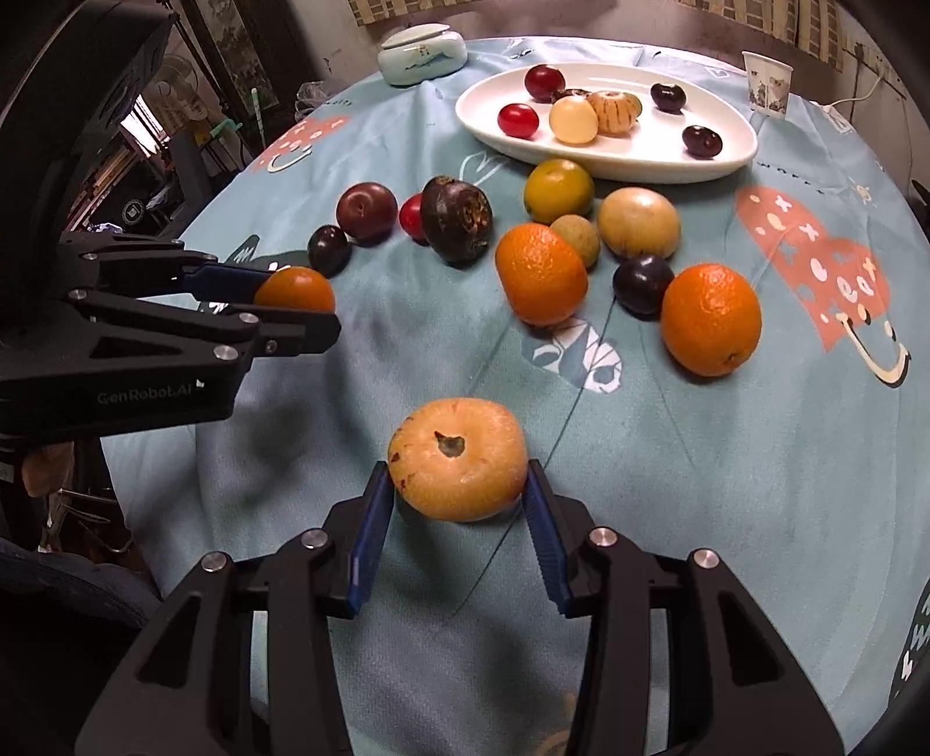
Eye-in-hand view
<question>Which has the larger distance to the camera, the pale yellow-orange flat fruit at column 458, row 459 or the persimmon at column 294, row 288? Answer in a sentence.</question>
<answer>Out of the pale yellow-orange flat fruit at column 458, row 459 and the persimmon at column 294, row 288, the one further from the camera is the persimmon.</answer>
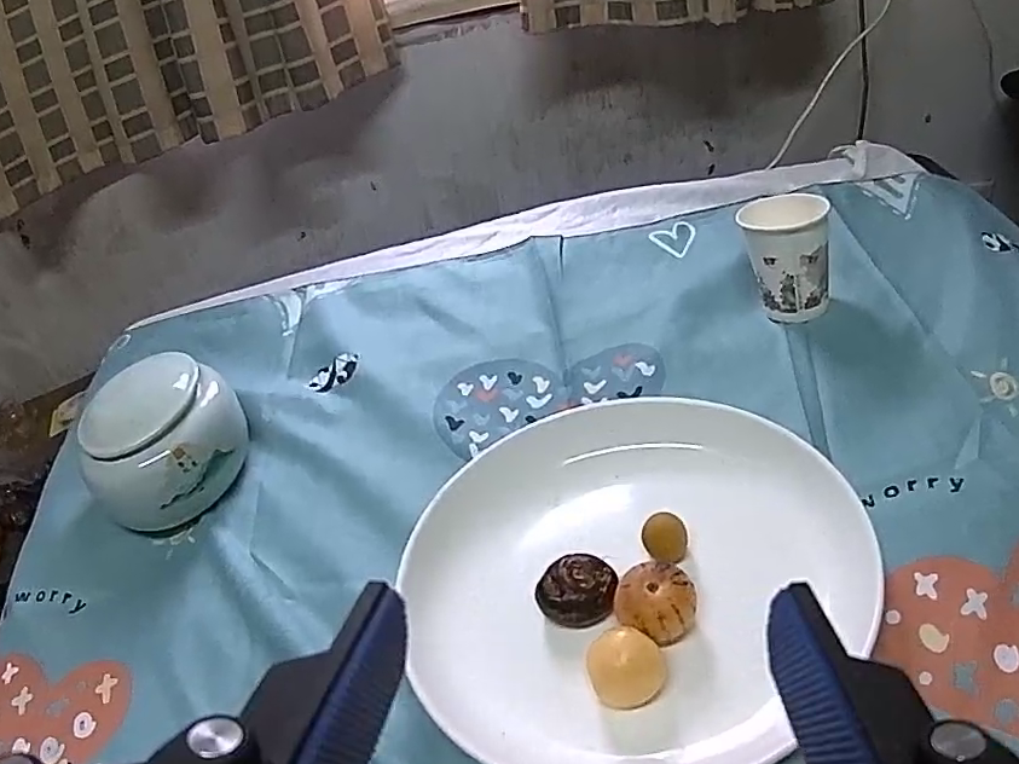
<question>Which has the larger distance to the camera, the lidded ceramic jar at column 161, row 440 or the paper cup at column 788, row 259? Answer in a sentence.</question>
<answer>Out of the lidded ceramic jar at column 161, row 440 and the paper cup at column 788, row 259, the one further from the camera is the paper cup.</answer>
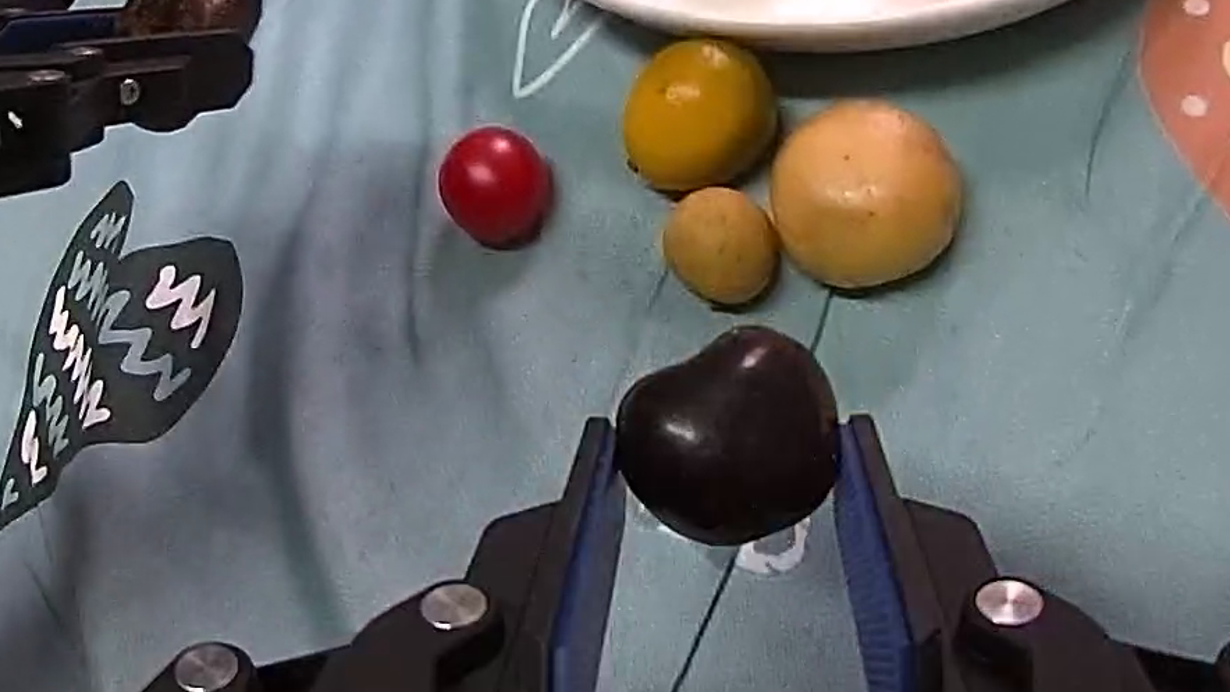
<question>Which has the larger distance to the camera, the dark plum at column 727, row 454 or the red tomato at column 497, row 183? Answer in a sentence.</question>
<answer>Out of the dark plum at column 727, row 454 and the red tomato at column 497, row 183, the one further from the camera is the red tomato.</answer>
